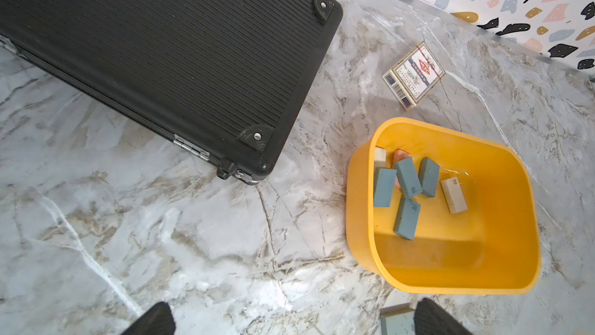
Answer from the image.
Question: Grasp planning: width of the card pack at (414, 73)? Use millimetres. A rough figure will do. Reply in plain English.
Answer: To fit around the card pack at (414, 73), the fingers should spread 56 millimeters.

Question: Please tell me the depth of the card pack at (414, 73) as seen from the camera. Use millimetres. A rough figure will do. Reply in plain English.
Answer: The card pack at (414, 73) sits 353 millimeters from the camera.

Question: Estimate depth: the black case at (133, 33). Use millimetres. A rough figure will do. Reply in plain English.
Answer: Relative to the camera, the black case at (133, 33) sits at a depth of 201 millimeters.

